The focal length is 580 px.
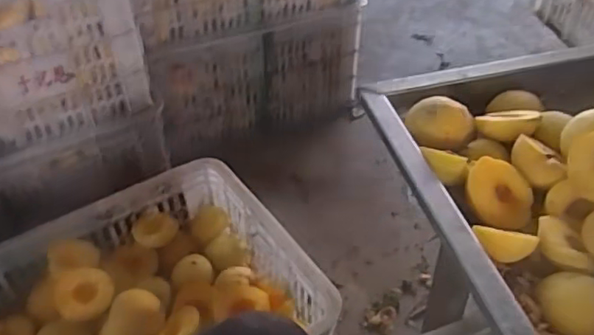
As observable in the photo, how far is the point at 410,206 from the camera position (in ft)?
3.924

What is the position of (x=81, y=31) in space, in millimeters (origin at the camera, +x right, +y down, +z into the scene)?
(-315, -199, 852)

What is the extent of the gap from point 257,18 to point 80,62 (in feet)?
1.418

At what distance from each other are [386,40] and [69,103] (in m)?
1.006

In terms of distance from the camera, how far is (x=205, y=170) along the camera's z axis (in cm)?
89.2

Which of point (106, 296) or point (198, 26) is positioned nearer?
point (106, 296)

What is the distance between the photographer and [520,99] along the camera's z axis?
28.87 inches

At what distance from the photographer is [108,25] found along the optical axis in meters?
0.863

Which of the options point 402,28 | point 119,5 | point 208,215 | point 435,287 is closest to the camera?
point 119,5

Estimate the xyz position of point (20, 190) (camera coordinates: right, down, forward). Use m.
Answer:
(-0.446, 0.036, 0.939)

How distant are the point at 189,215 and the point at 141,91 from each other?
22.2cm

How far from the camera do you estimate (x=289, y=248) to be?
2.490 feet

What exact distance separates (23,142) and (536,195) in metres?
0.744

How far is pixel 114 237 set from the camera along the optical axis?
34.40 inches

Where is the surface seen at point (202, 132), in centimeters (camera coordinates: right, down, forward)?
(-21.1, -7.8, 129.9)

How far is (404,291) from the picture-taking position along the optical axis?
1.048 meters

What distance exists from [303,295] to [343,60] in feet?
2.354

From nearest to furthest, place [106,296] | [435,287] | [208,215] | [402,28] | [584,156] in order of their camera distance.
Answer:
1. [584,156]
2. [106,296]
3. [208,215]
4. [435,287]
5. [402,28]

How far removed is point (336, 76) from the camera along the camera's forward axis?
136.5 cm

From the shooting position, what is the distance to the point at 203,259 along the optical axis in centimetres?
86.1

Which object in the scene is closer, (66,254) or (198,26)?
(66,254)

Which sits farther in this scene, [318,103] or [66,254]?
[318,103]

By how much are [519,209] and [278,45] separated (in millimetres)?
769
